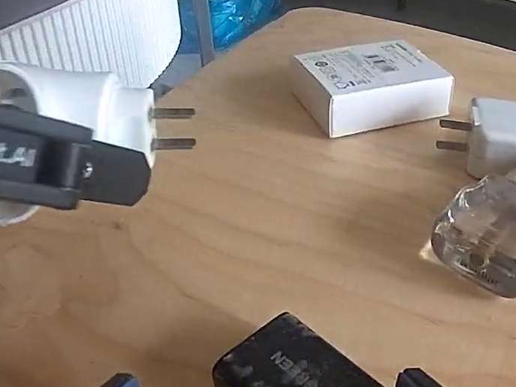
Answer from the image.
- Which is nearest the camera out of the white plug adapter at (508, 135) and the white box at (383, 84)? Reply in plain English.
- The white plug adapter sits closer.
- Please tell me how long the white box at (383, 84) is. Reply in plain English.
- It measures roughly 8.4 cm.
